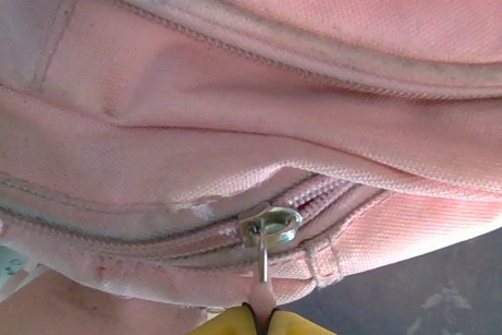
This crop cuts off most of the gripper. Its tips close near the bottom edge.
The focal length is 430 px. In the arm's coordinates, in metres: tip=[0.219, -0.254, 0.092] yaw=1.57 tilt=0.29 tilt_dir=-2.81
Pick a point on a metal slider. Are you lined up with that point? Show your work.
Metal slider: pixel (269, 227)
Where the gripper would land: (264, 320)
Error right in the image ≈ 0.001 m
Error up in the image ≈ 0.024 m
Image right, in the arm's axes = (cos(yaw), sin(yaw)) = (cos(1.57), sin(1.57)) = (0.001, 1.000)
Image up, in the arm's axes = (-sin(yaw), cos(yaw)) = (-1.000, 0.001)
Move = error right × image right + error up × image up = 0.001 × (0.001, 1.000) + 0.024 × (-1.000, 0.001) = (-0.024, 0.001) m
New position = tip + move = (0.219, -0.254) + (-0.024, 0.001) = (0.195, -0.253) m
Distance to move = √((-0.024)² + 0.001²) = 0.024 m
Lined up (within 0.02 m)? 0.024 ≥ 0.02, so no
